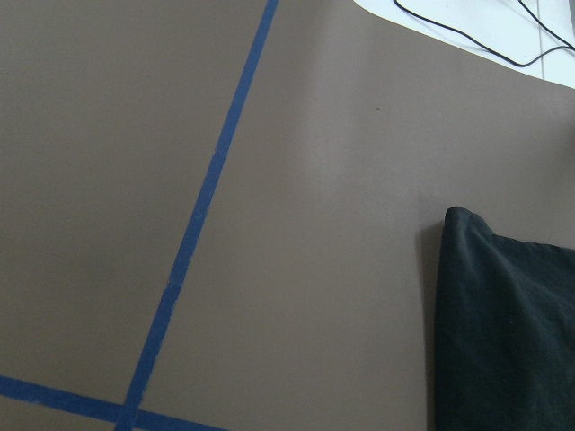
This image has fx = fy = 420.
Depth reading at the spot at 172,233 (inches)? Digits only. Answer: 11.4
Can you measure the spot at 547,417 to the spot at 151,42 (inches)? Digits only. Answer: 16.3
depth from camera for the spot at 149,160
Give it in inches. Digits only. Answer: 12.0
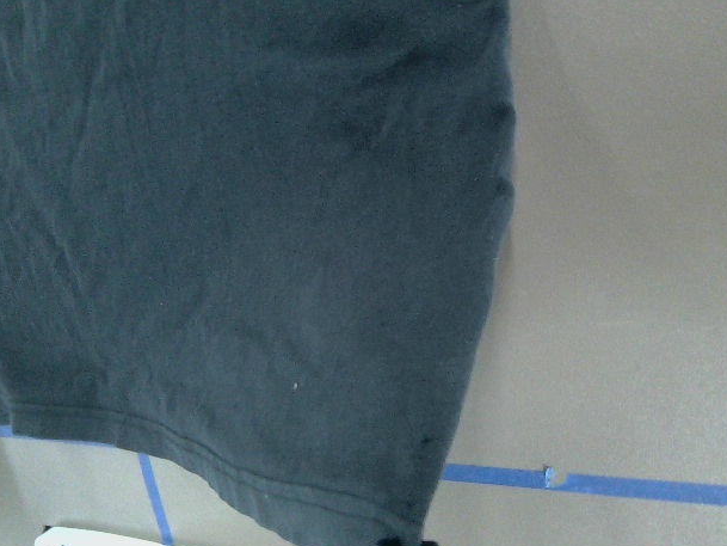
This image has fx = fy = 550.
Depth reading at the spot at 610,535 (inches)? Digits only. Answer: 10.2
Can you measure the spot at 5,241 to the spot at 725,311 (inches)? Digits only. Answer: 15.8
depth from camera for the spot at 350,384
Give it in inches. Digits only. Answer: 10.6
